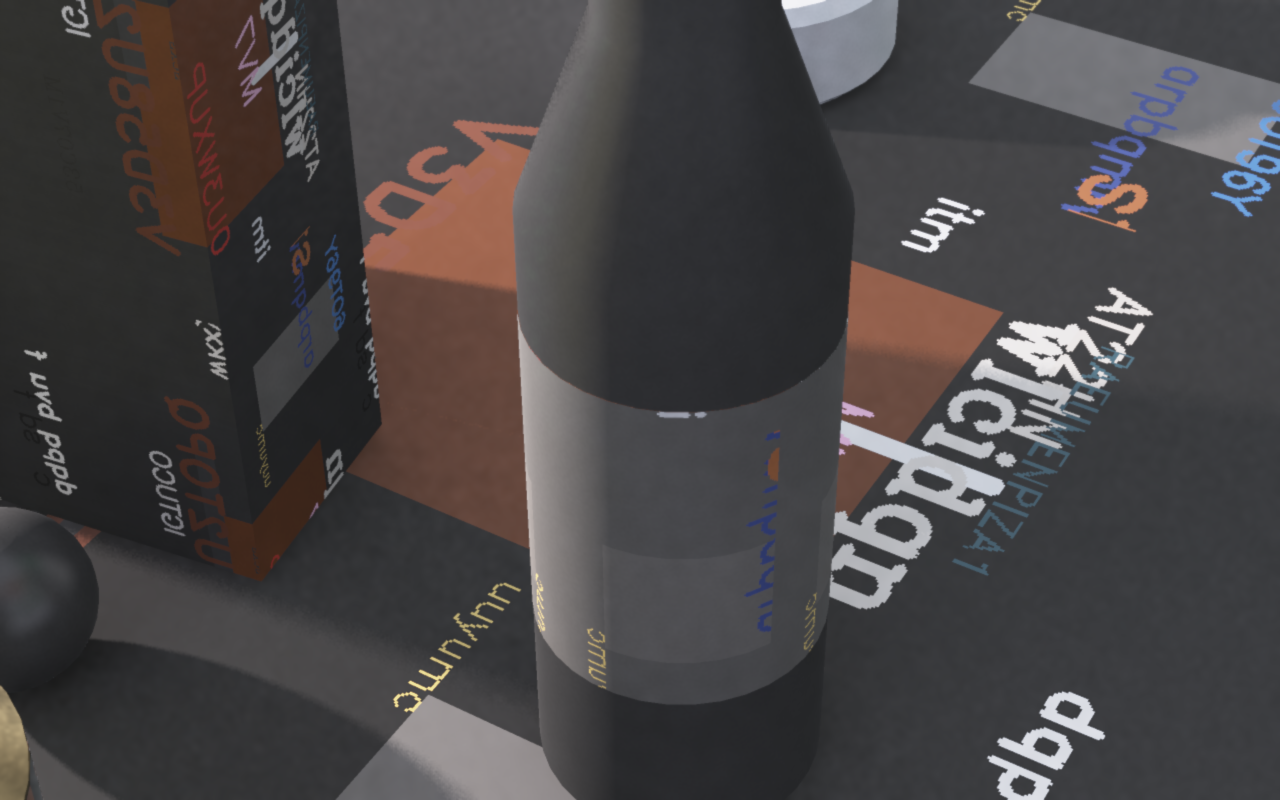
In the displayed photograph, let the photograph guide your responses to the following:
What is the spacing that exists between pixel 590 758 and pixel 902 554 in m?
0.104

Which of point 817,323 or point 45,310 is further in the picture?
point 45,310

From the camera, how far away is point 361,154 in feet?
2.151

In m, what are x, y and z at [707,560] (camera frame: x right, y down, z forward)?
(0.012, 0.029, 0.419)

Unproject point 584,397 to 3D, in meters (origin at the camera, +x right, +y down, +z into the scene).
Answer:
(-0.010, 0.000, 0.401)

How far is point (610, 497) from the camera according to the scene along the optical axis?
1.354ft

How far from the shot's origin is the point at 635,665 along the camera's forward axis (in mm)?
439

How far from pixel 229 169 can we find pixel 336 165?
0.047 meters

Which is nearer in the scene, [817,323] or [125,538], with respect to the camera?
[817,323]

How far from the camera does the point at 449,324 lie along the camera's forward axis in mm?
597

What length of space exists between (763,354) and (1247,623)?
0.178m

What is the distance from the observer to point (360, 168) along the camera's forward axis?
65.1 centimetres

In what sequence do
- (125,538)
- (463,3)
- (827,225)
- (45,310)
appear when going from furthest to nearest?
1. (463,3)
2. (125,538)
3. (45,310)
4. (827,225)

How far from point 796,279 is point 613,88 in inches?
1.77

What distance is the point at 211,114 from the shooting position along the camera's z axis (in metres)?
0.451

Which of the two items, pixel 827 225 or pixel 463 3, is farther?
pixel 463 3

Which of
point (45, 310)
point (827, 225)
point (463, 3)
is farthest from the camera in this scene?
point (463, 3)

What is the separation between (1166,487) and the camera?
549mm

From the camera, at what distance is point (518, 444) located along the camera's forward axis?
0.562m

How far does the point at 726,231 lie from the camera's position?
1.236 feet

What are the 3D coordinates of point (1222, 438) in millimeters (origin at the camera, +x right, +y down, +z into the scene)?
(142, 9, 562)

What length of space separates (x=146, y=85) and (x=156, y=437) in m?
0.096

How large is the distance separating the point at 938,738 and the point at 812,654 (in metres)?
0.049
